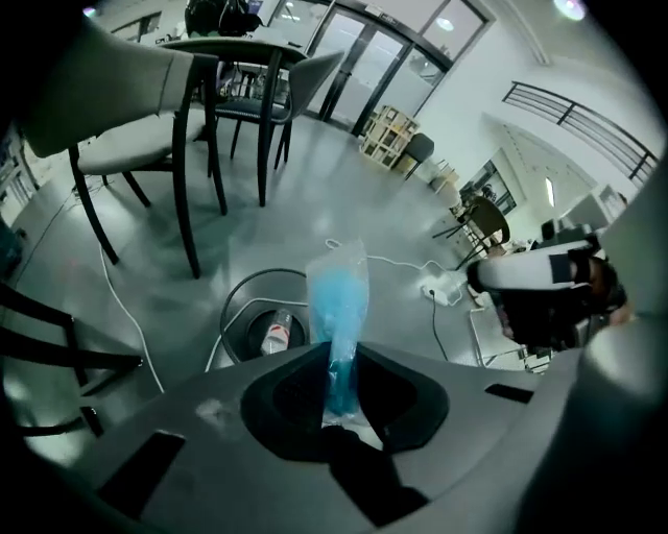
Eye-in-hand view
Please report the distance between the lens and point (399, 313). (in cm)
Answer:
78.9 cm
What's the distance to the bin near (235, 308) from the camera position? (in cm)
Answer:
48.6 cm
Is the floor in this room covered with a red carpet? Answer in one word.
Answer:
No
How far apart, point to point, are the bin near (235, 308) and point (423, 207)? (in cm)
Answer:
240.4 cm
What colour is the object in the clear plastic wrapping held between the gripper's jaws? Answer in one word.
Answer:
Blue
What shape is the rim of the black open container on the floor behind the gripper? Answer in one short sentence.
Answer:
The rim is round.
